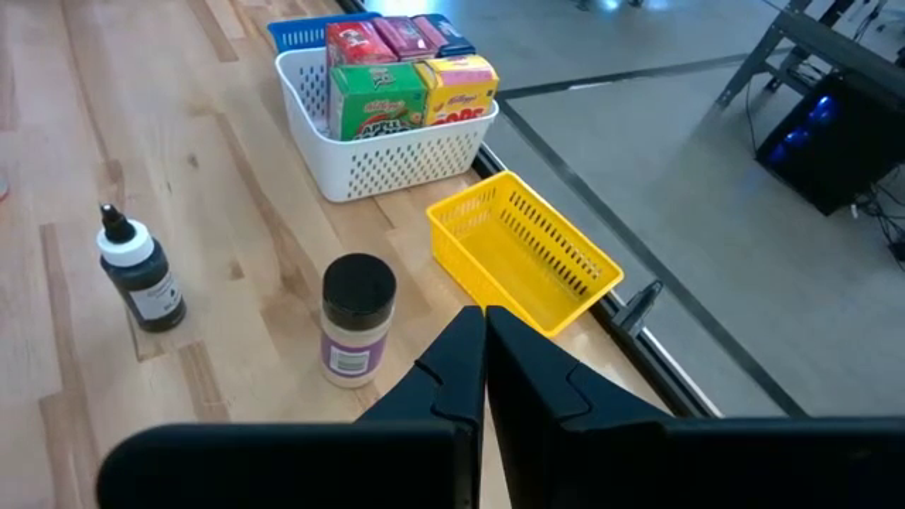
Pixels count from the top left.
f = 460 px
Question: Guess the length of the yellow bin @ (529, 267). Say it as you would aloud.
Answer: sixteen centimetres

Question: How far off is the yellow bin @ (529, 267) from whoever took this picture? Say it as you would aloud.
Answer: forty-six centimetres

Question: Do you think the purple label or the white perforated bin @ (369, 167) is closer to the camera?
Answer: the purple label

